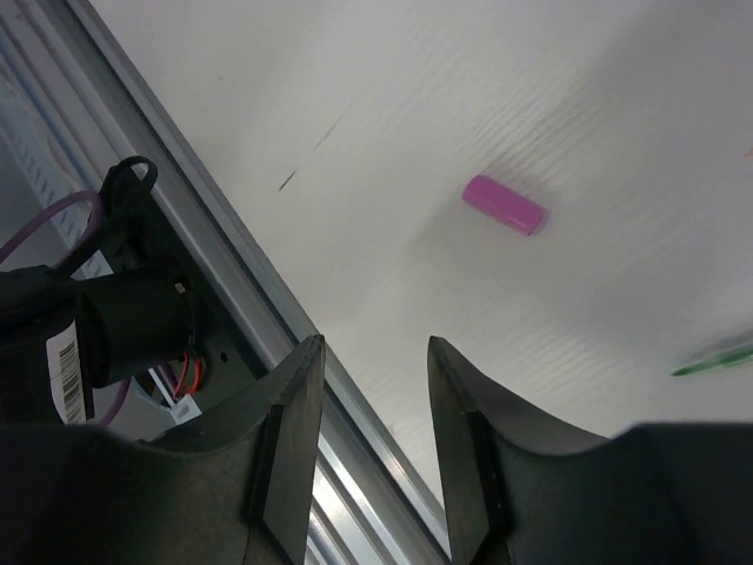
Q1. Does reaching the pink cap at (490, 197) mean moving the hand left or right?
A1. Right.

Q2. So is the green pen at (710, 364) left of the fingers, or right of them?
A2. Right.

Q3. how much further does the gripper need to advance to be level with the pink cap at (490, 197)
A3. 0.063 m.

